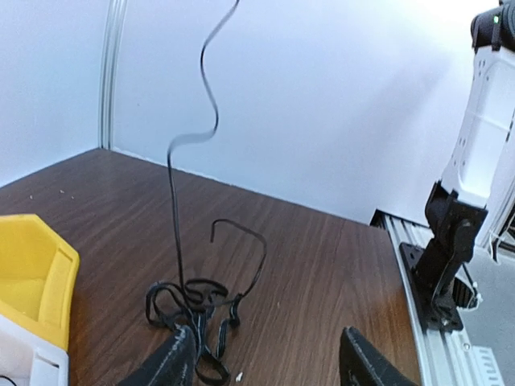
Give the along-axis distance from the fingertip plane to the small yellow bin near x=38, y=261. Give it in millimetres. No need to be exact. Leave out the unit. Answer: 100
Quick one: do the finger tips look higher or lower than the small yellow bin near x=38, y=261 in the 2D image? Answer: lower
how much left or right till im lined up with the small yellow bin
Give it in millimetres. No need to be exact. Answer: left: 239
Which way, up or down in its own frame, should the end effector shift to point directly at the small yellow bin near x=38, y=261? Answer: down
